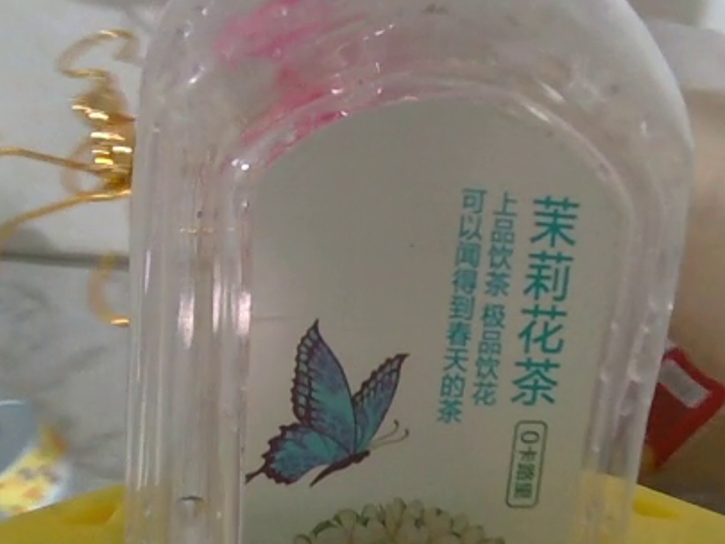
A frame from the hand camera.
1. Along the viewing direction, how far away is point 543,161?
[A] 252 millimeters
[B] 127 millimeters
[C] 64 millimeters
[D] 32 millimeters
C
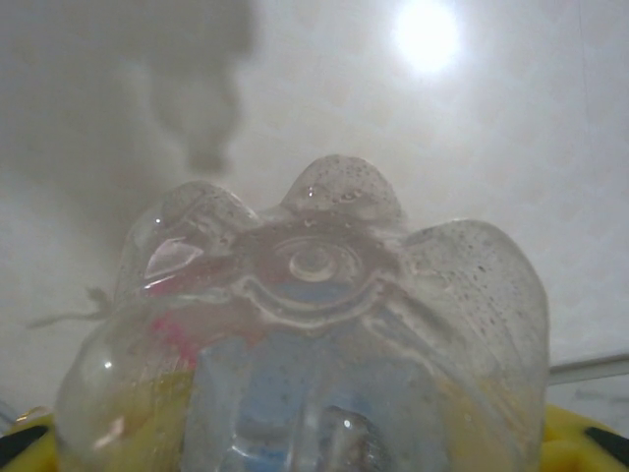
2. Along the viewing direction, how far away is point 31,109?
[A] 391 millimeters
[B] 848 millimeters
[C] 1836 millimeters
A
